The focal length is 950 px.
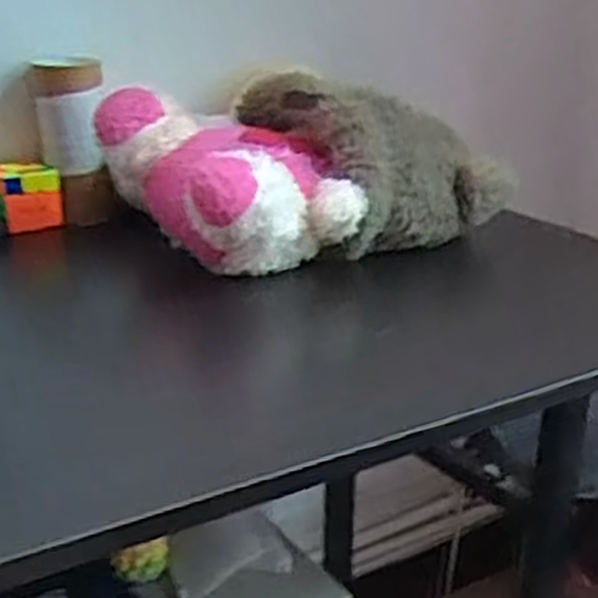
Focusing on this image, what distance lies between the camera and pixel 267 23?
1052mm

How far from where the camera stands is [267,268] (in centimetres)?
84.4

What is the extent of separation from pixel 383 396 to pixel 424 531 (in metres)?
0.59

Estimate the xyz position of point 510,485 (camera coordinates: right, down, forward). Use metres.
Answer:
(0.212, 0.186, 0.930)

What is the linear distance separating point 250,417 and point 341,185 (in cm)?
26.4

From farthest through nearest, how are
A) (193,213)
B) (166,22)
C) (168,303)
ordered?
1. (166,22)
2. (168,303)
3. (193,213)

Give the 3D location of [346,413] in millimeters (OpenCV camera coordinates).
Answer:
(50, 120, 989)

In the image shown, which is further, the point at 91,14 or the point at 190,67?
the point at 190,67

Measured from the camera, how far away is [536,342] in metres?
1.00

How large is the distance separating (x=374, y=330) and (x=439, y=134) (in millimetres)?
201

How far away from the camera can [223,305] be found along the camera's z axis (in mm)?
876

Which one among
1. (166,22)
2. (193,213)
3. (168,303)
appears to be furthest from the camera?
(166,22)

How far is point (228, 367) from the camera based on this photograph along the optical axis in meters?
0.92

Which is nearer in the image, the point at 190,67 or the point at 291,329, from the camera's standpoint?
the point at 291,329

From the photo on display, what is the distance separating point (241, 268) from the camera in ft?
2.74

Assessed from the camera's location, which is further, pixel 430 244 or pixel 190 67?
pixel 190 67

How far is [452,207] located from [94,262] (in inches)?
13.46

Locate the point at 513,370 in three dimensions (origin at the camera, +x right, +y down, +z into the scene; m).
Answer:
(0.229, 0.077, 1.007)

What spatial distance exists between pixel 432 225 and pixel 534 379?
8.60 inches

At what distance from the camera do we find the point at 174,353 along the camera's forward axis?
0.91m

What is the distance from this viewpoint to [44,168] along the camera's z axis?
3.234ft

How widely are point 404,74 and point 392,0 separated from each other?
14.8cm

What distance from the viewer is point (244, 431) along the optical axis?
3.181ft
